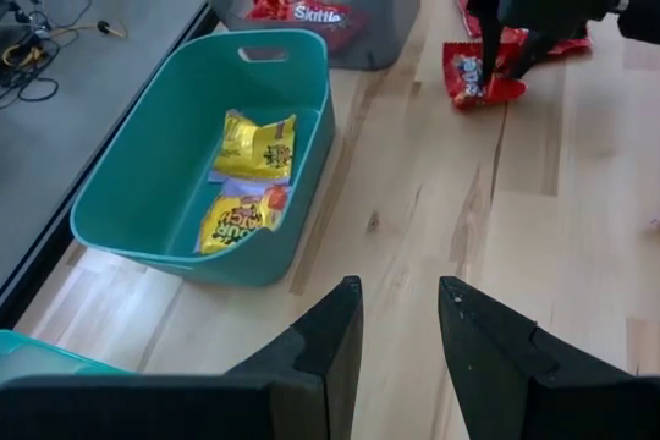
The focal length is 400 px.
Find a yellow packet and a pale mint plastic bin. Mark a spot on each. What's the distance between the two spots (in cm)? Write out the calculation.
Yellow packet: pixel (254, 158), depth ≈ 33.3 cm
Pale mint plastic bin: pixel (148, 193), depth ≈ 31.8 cm
Gap in the image plane ≈ 8.7 cm
Depth gap = 33.3 - 31.8 = 1.5 cm
Straight-line distance = sqrt(gap in the image plane^2 + depth gap^2) = sqrt(8.7^2 + 1.5^2) = 8.8 cm
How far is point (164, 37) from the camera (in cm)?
215.4
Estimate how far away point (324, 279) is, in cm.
29.0
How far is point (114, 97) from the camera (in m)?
1.975
